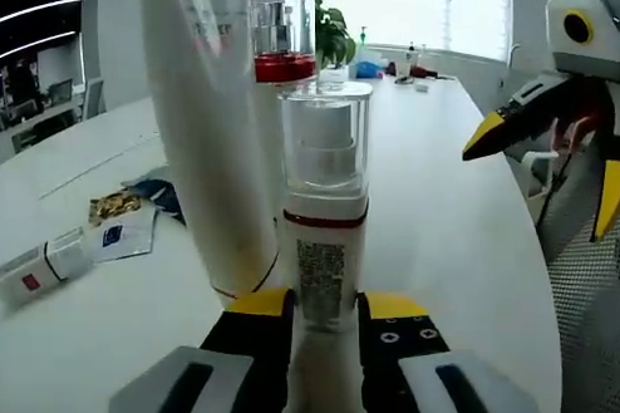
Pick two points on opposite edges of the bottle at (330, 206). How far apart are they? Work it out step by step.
Physical size ≈ 2.5 cm
Edge pixels: (284, 206), (367, 206)
Size in pixels = 367 - 284 = 83 px
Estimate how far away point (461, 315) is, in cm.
12.6
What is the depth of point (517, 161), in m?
1.107
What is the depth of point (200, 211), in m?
0.089
